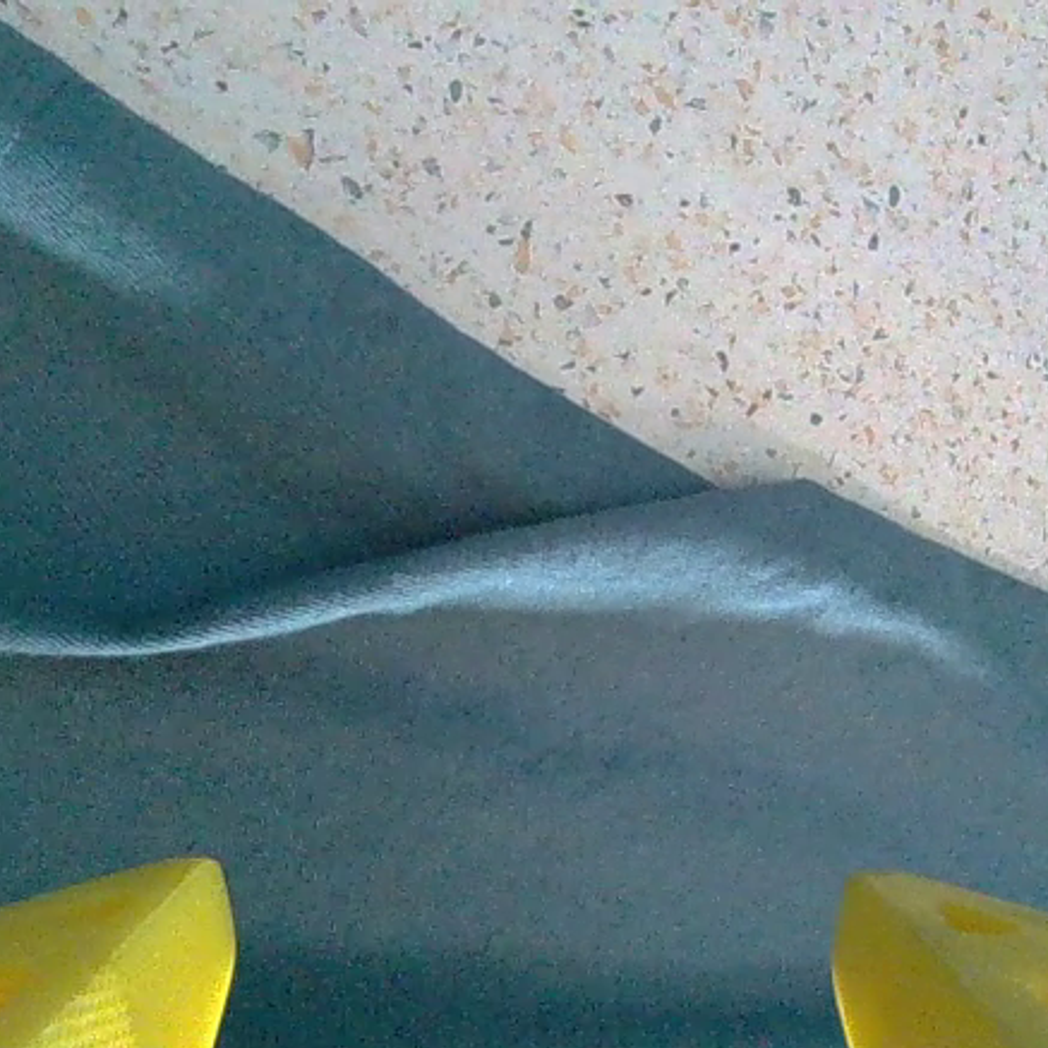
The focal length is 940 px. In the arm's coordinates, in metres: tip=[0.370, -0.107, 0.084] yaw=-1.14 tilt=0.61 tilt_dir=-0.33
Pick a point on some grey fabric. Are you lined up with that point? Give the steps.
Grey fabric: pixel (137, 574)
Where the gripper would land if lowered vertically: (349, 760)
Error right in the image ~ -0.034 m
Error up in the image ~ 0.032 m
Image right, in the arm's axes = (cos(yaw), sin(yaw)) = (cos(-1.14), sin(-1.14)) = (0.418, -0.909)
Image up, in the arm's axes = (-sin(yaw), cos(yaw)) = (0.909, 0.418)
Move = error right * image right + error up * image up = -0.034 * (0.418, -0.909) + 0.032 * (0.909, 0.418) = (0.015, 0.044) m
Target = tip + move = (0.370, -0.107) + (0.015, 0.044) = (0.385, -0.063) m
Length of the move = sqrt(0.015**2 + 0.044**2) = 0.046 m
Lined up (within 0.02 m)? 0.046 >= 0.02, so no
